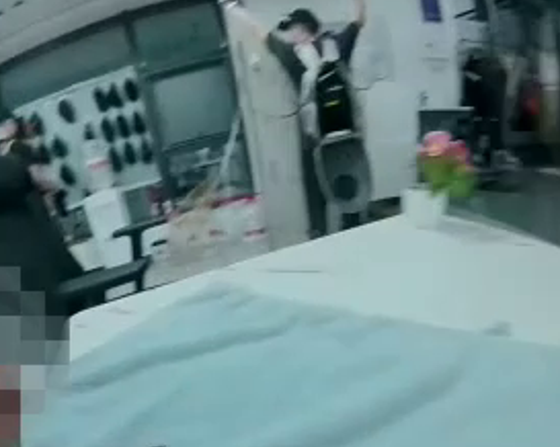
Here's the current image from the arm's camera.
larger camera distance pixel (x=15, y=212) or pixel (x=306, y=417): pixel (x=15, y=212)
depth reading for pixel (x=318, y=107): 200.3 centimeters
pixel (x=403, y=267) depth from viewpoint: 41.4 centimeters
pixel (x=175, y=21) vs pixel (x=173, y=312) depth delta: 263.4 centimeters
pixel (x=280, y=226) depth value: 281.5 centimeters
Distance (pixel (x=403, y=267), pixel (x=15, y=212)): 111.0 centimeters
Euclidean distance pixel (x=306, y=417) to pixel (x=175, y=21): 374.9 centimeters
